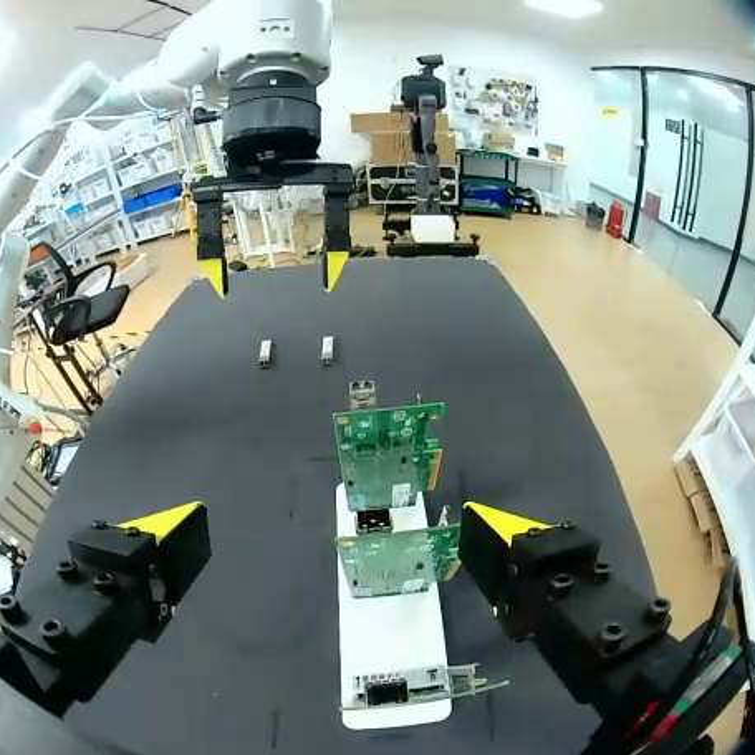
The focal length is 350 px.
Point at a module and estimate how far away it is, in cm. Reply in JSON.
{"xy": [389, 456], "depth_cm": 22.4}
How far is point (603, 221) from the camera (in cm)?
312.6
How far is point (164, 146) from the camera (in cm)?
262.8
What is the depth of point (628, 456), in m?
1.075
